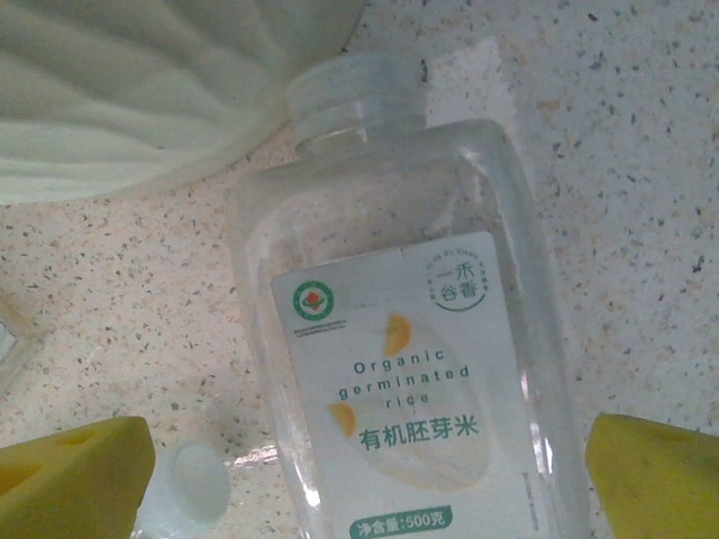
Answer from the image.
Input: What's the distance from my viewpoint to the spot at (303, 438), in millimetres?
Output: About 126 mm.
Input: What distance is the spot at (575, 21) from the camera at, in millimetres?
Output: Depth: 147 mm.
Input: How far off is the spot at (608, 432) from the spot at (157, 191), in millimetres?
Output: Around 167 mm, point to point.
